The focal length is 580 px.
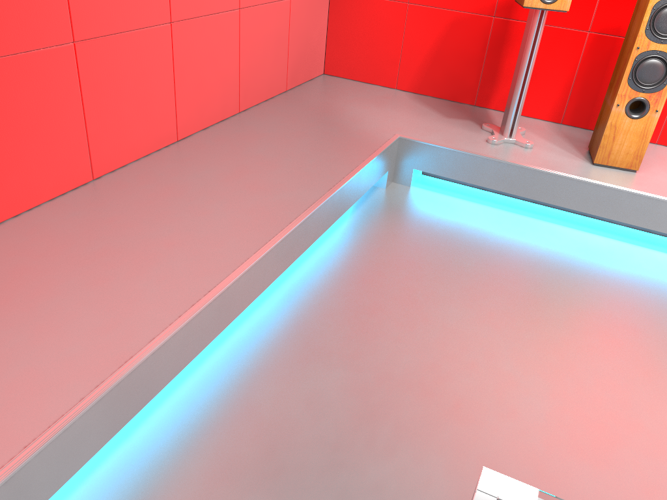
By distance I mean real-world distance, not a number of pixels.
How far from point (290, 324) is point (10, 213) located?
0.98m

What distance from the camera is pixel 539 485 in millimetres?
1478

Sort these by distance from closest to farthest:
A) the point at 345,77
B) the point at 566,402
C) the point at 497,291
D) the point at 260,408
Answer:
the point at 260,408, the point at 566,402, the point at 497,291, the point at 345,77

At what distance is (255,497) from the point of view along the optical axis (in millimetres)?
1378

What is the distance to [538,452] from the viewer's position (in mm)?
1569

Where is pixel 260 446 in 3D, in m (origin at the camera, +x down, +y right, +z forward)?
(0.51, -0.19, 1.50)

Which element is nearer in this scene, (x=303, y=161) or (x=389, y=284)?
(x=389, y=284)

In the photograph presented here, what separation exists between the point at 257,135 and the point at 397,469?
1733mm

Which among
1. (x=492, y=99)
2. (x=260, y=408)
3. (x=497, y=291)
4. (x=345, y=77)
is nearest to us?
(x=260, y=408)

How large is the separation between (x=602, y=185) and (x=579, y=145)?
1.64ft

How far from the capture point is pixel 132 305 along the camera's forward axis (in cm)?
156

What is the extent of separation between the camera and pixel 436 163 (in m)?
2.85

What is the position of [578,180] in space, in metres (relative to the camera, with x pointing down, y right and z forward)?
(-0.31, 1.11, 2.60)

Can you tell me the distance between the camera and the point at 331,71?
3.72 meters

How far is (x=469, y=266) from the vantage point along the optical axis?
7.74ft

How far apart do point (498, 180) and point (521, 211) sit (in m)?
0.21

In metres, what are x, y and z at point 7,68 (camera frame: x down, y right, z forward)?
(-0.54, -0.97, 1.72)

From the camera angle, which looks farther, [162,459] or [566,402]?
[566,402]

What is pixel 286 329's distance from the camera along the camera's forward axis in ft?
6.30

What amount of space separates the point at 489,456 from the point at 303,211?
104 cm

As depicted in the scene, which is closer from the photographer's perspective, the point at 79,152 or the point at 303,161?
the point at 79,152

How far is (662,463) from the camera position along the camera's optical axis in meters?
1.57

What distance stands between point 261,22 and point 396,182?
106cm
